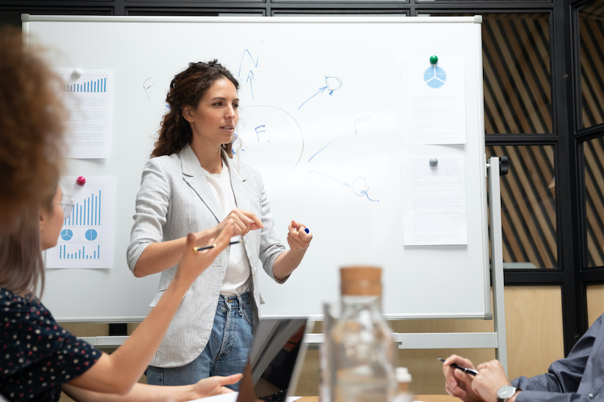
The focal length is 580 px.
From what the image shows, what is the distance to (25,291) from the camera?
41.8 inches

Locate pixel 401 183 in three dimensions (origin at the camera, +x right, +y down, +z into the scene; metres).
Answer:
(0.44, -0.08, 2.55)

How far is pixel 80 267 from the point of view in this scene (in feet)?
8.06

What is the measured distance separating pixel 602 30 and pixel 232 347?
250cm

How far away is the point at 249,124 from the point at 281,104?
17 cm

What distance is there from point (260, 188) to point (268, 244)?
220mm

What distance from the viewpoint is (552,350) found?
2934 mm

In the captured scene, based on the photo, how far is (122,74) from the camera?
2569 mm

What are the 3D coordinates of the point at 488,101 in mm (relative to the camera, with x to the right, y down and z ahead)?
(1013, -543, 3163)

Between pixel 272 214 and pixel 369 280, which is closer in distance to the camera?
pixel 369 280

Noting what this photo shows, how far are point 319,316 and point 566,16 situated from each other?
2.07 meters

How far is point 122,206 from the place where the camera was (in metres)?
2.50

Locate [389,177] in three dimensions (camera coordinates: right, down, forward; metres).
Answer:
(0.38, -0.11, 2.56)

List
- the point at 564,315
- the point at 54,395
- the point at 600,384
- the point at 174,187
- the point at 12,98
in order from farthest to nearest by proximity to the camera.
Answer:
the point at 564,315 → the point at 174,187 → the point at 600,384 → the point at 54,395 → the point at 12,98

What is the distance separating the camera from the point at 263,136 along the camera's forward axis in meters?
2.57

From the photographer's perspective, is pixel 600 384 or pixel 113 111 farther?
pixel 113 111

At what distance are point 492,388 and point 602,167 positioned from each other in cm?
210

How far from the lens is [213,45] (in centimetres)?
261

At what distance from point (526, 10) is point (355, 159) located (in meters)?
1.38

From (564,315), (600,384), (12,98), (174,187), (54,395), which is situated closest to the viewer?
(12,98)

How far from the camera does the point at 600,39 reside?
9.90 feet

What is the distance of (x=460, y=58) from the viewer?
2.62 meters
